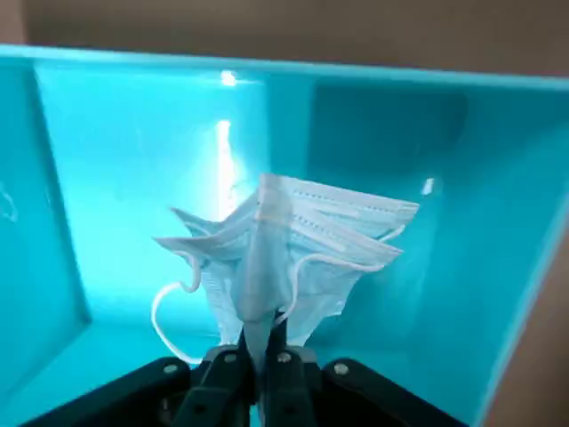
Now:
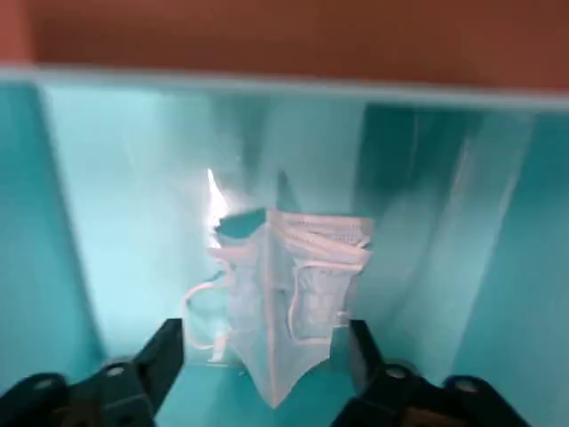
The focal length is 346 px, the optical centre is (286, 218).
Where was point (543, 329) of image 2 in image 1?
[475, 297]
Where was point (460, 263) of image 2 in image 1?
[414, 241]
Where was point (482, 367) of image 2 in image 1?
[433, 341]
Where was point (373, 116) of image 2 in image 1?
[325, 98]
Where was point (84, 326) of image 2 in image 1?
[71, 288]
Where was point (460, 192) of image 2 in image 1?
[410, 172]
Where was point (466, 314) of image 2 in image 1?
[422, 292]
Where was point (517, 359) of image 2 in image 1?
[457, 329]
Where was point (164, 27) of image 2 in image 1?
[138, 17]
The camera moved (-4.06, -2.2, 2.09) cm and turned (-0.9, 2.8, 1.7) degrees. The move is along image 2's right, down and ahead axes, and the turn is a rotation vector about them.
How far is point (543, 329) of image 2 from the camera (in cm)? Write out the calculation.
Same point in image 1: (475, 297)
Lens distortion: small
Corrected for the turn = (475, 297) rotated by (0.9, -2.8, -1.7) degrees = (455, 284)
Parallax in x = 455 − 543 = -88 px
Pixels from centre = 455 − 286 = 169 px
Depth = (focal length × move right − pixels from centre × move ahead) / parallax = (346 × (-4.06) − 169 × 2.09) / (-88) = (-1404.76 − 353.21) / (-88) = -1757.97 / (-88) = 20.0 cm
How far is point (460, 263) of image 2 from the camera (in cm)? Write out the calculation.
Same point in image 1: (414, 241)
Lens distortion: small
Corrected for the turn = (414, 241) rotated by (0.9, -2.8, -1.7) degrees = (396, 232)
Parallax in x = 396 − 460 = -64 px
Pixels from centre = 396 − 286 = 110 px
Depth = (focal length × move right − pixels from centre × move ahead) / parallax = (346 × (-4.06) − 110 × 2.09) / (-64) = (-1404.76 − 229.9) / (-64) = -1634.66 / (-64) = 25.5 cm
